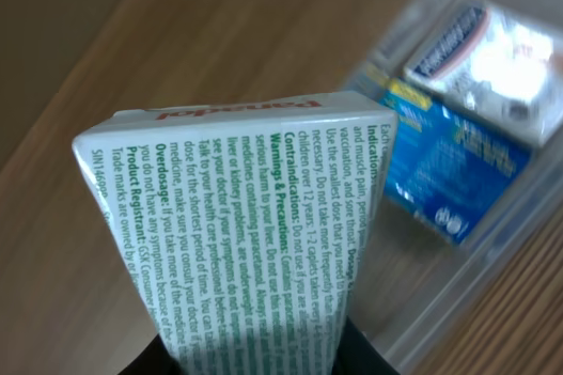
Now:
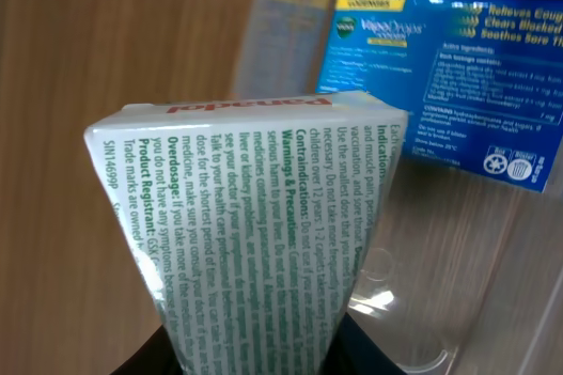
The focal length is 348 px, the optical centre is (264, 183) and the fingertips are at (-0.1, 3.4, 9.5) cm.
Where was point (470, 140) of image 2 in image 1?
[433, 199]
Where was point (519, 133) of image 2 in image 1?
[461, 205]
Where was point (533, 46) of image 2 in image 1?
[486, 163]
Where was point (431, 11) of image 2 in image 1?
[442, 120]
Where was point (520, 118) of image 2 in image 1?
[464, 197]
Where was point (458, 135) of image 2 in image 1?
[428, 193]
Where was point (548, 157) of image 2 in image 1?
[471, 225]
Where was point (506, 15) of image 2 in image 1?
[478, 141]
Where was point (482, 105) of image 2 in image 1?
[448, 182]
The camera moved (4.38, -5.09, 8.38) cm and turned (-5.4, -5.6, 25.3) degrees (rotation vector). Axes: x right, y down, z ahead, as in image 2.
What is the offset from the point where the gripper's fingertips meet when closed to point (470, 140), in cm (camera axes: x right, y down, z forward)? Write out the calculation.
Match in image 1: (433, 199)
Lens distortion: small
Corrected for the turn = (433, 199) rotated by (5.4, 5.6, -25.3) degrees = (461, 81)
Disparity in y = 81 − 140 = -59 px
Pixels from centre = 81 − 183 = -102 px
Depth = (focal length × move down − pixels from centre × move ahead) ÷ disparity = (348 × (-5.09) − (-102) × 8.38) ÷ (-59) = (-1771.32 − (-854.76)) ÷ (-59) = -916.56 ÷ (-59) = 15.5 cm
Right of the camera = (x − centre x) × depth ÷ focal length = (470 − 264) × 15.5 ÷ 348 = 9.2 cm
Down from the camera = (y − centre y) × depth ÷ focal length = (140 − 183) × 15.5 ÷ 348 = -1.9 cm
Offset = (right, down, depth) − fingertips = (9.2, -1.9, 15.5) − (-0.1, 3.4, 9.5) = (9.3, -5.3, 6.0) cm
Would closing now pinch that exact spot? no
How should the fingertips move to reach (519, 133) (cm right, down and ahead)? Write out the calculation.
Match in image 1: (461, 205)
Lens distortion: small
Corrected for the turn = (461, 205) rotated by (5.4, 5.6, -25.3) degrees = (492, 73)
Disparity in y = 73 − 133 = -60 px
Pixels from centre = 73 − 183 = -110 px
Depth = (focal length × move down − pixels from centre × move ahead) ÷ disparity = (348 × (-5.09) − (-110) × 8.38) ÷ (-60) = (-1771.32 − (-921.8)) ÷ (-60) = -849.52 ÷ (-60) = 14.2 cm
Right of the camera ≈ 10.6 cm
Down from the camera ≈ -2.1 cm
Offset = (right, down, depth) − fingertips = (10.6, -2.1, 14.2) − (-0.1, 3.4, 9.5) = (10.7, -5.5, 4.7) cm
Would closing now pinch that exact spot? no
